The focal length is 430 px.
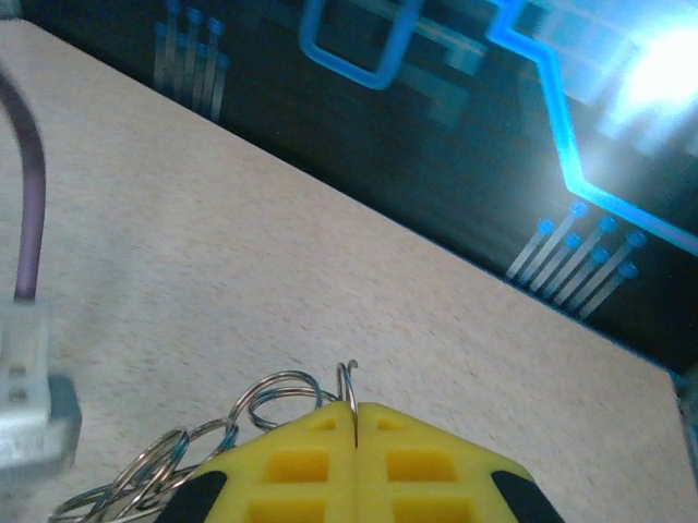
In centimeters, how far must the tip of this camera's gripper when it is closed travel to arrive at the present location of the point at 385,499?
3.6

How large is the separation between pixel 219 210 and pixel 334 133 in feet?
0.660

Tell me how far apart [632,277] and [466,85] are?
1.025 ft

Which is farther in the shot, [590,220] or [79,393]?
[590,220]

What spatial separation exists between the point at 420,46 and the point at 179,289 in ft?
1.252

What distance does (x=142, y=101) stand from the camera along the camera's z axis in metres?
0.621

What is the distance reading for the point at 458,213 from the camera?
1.895 feet

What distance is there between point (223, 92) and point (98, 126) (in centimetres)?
17.9

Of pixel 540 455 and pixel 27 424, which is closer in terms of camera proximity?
pixel 27 424

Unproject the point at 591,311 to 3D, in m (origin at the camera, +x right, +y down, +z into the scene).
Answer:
(0.323, 0.061, 0.568)

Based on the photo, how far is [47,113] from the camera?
52.9 cm

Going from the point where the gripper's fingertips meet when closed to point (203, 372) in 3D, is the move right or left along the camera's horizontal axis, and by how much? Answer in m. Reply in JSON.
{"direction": "left", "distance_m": 0.120}

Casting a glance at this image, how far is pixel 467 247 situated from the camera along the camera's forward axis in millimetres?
597

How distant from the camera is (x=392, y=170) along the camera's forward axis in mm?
586

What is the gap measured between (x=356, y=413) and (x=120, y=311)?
339mm

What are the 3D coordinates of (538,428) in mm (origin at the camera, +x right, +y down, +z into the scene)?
(181, 158, 410)

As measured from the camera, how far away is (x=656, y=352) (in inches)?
21.98

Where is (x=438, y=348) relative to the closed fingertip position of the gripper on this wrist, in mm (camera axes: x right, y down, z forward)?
(91, 51, 353)

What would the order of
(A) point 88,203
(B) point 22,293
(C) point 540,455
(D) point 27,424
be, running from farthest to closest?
1. (A) point 88,203
2. (C) point 540,455
3. (B) point 22,293
4. (D) point 27,424

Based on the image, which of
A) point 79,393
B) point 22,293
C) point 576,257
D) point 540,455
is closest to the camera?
point 22,293

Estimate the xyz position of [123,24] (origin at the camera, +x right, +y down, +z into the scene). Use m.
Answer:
(-0.345, -0.368, 0.643)

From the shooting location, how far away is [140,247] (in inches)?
16.48

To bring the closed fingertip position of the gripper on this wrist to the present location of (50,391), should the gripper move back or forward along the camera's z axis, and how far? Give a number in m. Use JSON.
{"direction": "forward", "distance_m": 0.072}

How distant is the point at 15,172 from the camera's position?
17.29 inches

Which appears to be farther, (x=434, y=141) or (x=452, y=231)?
(x=452, y=231)

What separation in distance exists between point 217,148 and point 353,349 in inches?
14.11

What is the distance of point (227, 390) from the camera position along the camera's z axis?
339mm
